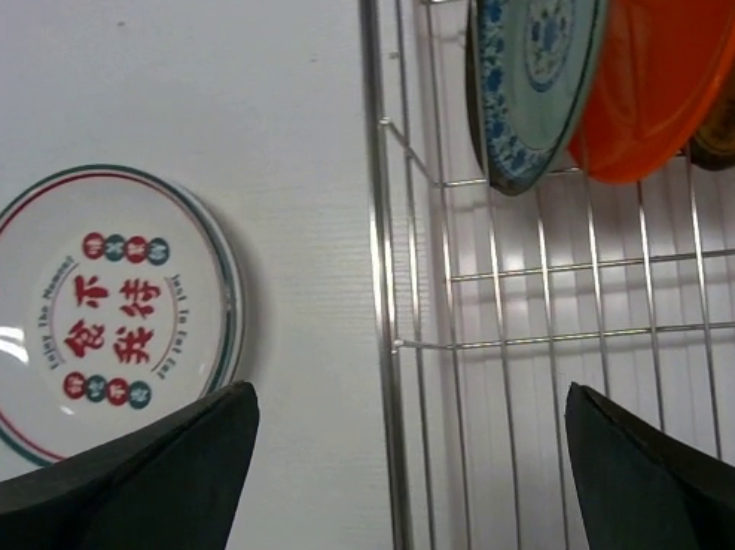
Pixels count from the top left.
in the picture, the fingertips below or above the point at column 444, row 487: Above
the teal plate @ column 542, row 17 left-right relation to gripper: Right
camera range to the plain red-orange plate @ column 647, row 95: 25 cm
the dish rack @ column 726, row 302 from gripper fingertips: 24 cm
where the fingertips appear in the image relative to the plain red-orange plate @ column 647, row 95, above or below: Below
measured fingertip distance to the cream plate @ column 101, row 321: 32 cm
